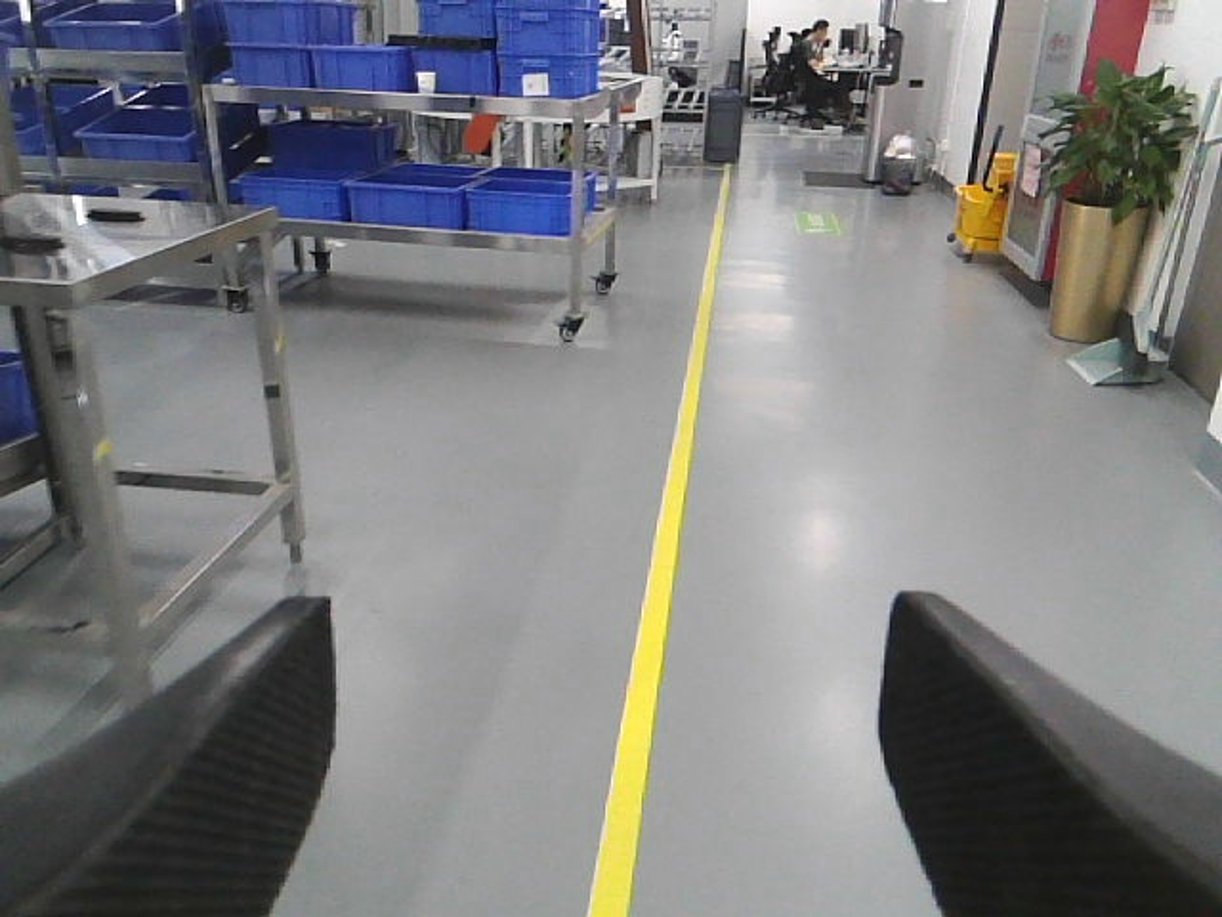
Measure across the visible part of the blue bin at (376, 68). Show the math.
Real size ~ 37.4 cm
Opposite edges: (314, 68), (413, 68)
Apparent size = 413 - 314 = 99 px
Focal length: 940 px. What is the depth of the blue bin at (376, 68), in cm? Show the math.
Distance from the camera = focal length * real size / apparent size = 940 * 37.4 / 99 = 355.1 cm
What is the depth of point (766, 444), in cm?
281.4
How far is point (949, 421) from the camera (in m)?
3.03
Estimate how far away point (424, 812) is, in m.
1.46
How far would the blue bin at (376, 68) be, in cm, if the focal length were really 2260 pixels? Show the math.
Distance from the camera = focal length * real size / apparent size = 2260 * 37.4 / 99 = 853.8 cm
